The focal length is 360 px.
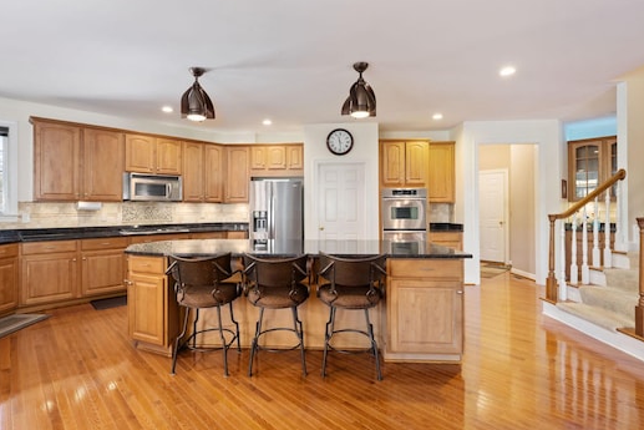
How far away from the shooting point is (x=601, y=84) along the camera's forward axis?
4130 millimetres

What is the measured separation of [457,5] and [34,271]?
498 cm

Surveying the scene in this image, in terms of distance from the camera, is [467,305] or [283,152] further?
[283,152]

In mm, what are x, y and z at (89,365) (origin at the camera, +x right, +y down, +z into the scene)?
(-1810, 1165, 2719)

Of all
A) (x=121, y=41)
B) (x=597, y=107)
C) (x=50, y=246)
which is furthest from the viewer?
(x=597, y=107)

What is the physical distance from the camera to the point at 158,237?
504 centimetres

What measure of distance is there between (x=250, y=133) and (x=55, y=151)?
117 inches

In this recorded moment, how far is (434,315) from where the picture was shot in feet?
9.36

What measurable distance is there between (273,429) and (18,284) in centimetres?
370

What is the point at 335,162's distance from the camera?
5.73m

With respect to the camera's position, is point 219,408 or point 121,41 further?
point 121,41

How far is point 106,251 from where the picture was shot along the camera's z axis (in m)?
4.55

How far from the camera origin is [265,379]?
261 cm

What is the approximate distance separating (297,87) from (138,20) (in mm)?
1858

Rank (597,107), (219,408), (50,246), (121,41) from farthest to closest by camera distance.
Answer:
(597,107) → (50,246) → (121,41) → (219,408)

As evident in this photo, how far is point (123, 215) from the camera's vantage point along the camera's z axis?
5.20 m

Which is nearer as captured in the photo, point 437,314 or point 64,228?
point 437,314

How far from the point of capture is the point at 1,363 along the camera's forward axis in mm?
2725

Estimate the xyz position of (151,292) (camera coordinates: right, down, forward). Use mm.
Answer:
(-1413, 634, 2902)

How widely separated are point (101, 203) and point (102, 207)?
0.20 ft

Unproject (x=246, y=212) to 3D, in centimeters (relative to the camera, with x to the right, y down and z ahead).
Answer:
(-140, -5, 646)

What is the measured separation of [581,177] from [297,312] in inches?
226

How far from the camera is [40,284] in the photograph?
159 inches
